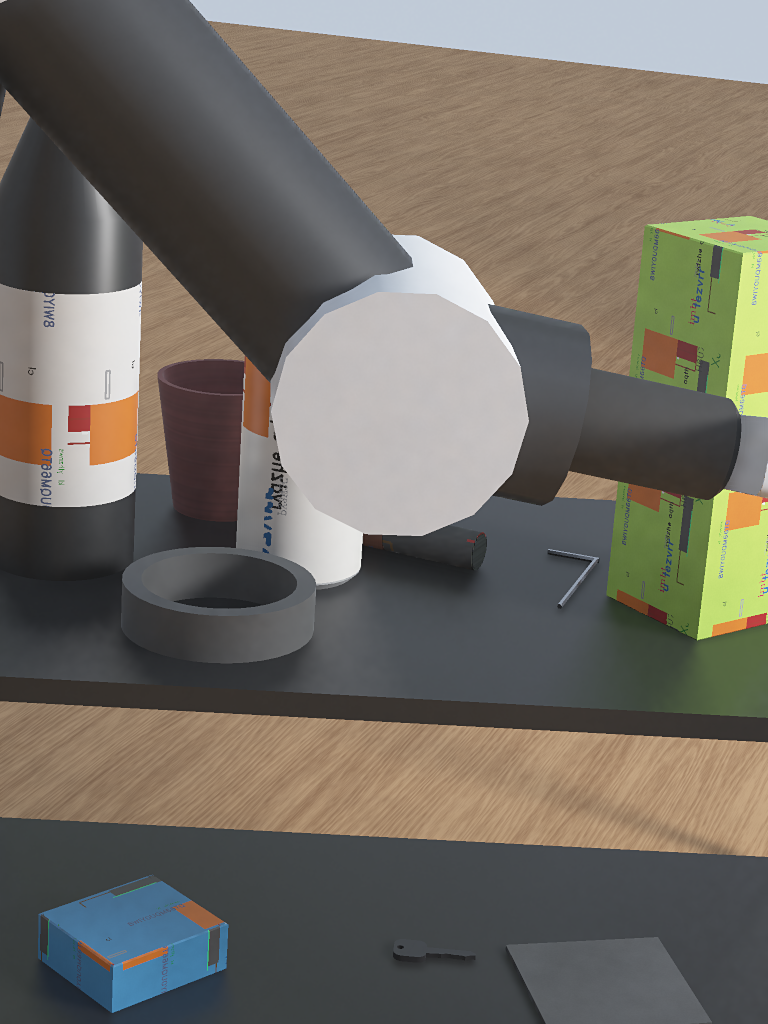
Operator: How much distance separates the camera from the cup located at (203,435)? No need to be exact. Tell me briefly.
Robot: I'd say 1.20 m.
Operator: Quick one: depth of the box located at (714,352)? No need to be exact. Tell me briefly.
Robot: Roughly 1.06 m.
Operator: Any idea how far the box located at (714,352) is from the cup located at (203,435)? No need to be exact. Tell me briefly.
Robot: Approximately 0.30 m.
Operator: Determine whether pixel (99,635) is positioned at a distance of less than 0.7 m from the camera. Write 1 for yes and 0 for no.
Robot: 0
